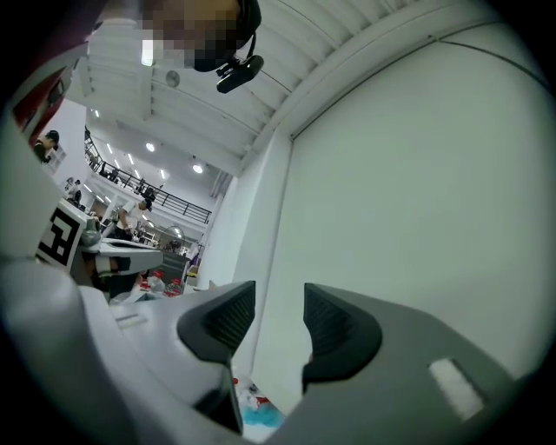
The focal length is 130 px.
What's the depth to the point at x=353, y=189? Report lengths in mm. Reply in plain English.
The range from the camera to the point at x=353, y=189 is 497 millimetres.

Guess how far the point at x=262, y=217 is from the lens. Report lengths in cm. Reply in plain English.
Along the camera's viewing axis, the point at x=262, y=217 is 84.4 centimetres out.

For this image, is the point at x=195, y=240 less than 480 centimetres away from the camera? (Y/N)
N

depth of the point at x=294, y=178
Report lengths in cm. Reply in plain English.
Measured from the camera, the point at x=294, y=178 is 95.6 centimetres away.

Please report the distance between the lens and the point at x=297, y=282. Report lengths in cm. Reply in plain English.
Measured from the camera, the point at x=297, y=282 is 54.9 centimetres away.

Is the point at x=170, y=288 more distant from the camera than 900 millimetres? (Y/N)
Y

